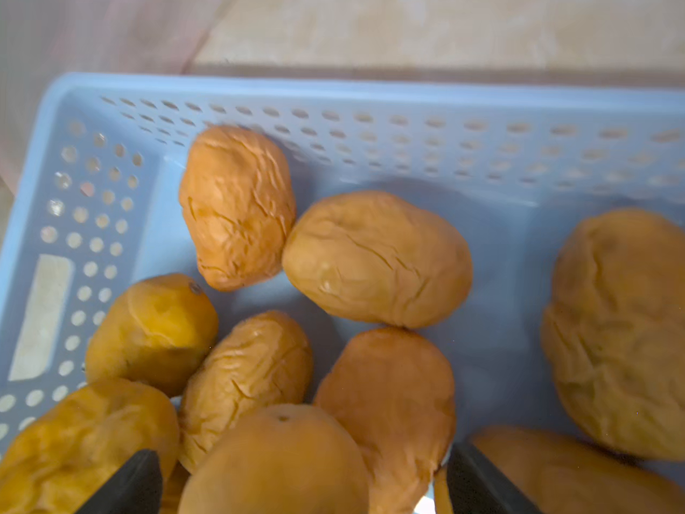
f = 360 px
The camera sees the spot at pixel (662, 236) at a depth of 14.8 cm.
The z-distance from the camera to the spot at pixel (426, 80) is 22.6 cm.
Measured in 3D, the distance from the spot at pixel (656, 477) to the spot at pixel (662, 236) is 8.0 cm.
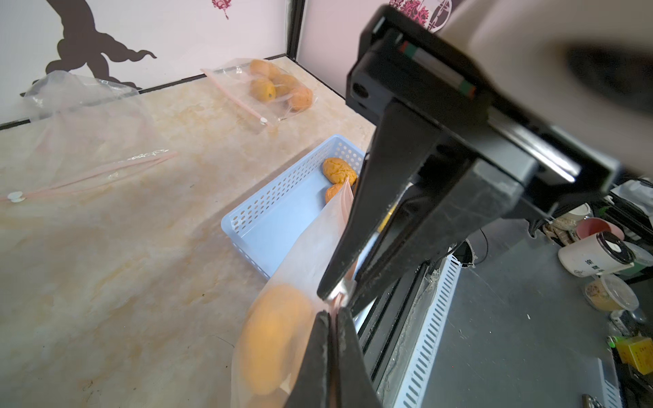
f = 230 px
The camera sees the spot at pixel (430, 18) at a depth of 61.9 cm.
The z-distance from the camera to the spot at pixel (544, 379) is 44.0 cm.
Measured in 3D, the distance from the spot at pixel (544, 379) to the spot at pixel (305, 360) is 63.0 cm.
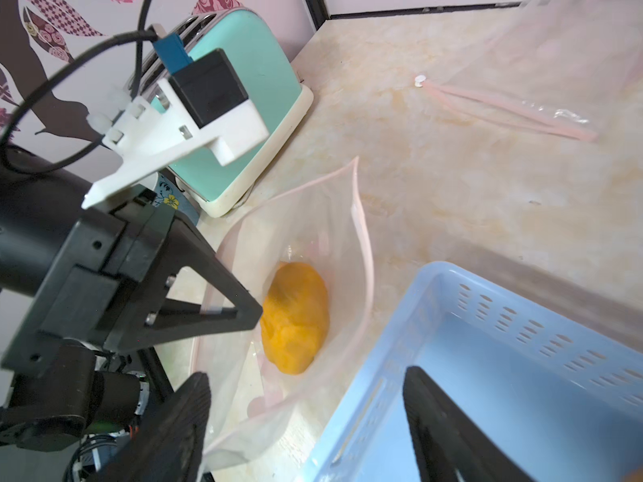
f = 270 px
The camera sees the spot at pixel (409, 66) at a depth of 44.1 cm.
The z-distance from the camera to the spot at pixel (525, 124) is 31.8 cm.
Measured in 3D, the distance from the spot at pixel (409, 66) to the spot at pixel (582, 236) is 33.4 cm.
